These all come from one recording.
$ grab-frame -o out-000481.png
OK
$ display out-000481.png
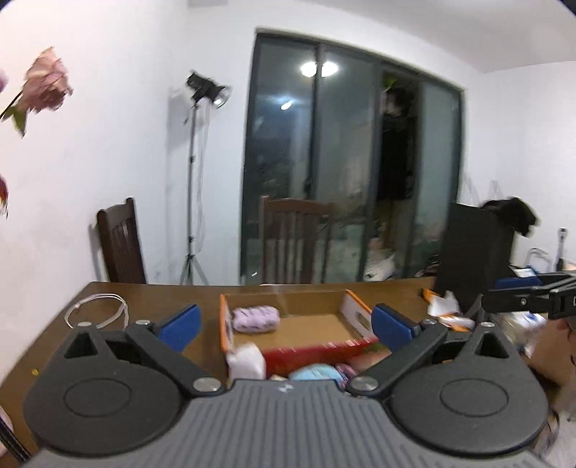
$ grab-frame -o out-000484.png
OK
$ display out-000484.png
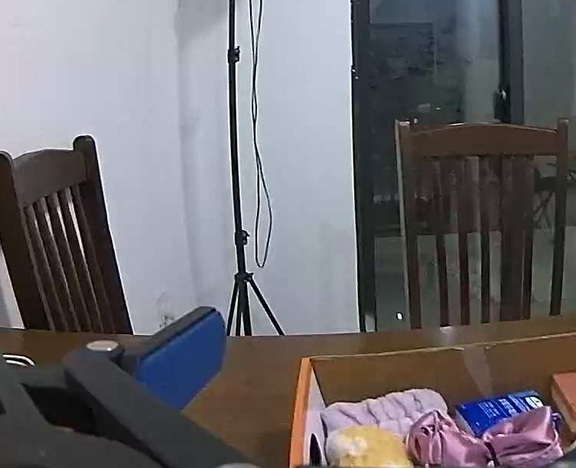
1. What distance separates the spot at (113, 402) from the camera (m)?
I'd say 0.08m.
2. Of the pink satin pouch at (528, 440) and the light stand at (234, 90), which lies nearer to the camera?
The pink satin pouch, it seems.
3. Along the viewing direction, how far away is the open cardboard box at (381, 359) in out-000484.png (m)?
0.48m or so.
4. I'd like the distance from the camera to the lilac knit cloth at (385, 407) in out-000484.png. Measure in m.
Roughly 0.44m.
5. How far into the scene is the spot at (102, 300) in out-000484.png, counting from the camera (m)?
Depth: 1.11m.
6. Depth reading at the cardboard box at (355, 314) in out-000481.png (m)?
0.65m from the camera.
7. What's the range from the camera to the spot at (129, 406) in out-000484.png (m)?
0.08m from the camera.
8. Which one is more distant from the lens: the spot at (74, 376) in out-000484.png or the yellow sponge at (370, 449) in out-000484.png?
Farther: the yellow sponge at (370, 449) in out-000484.png
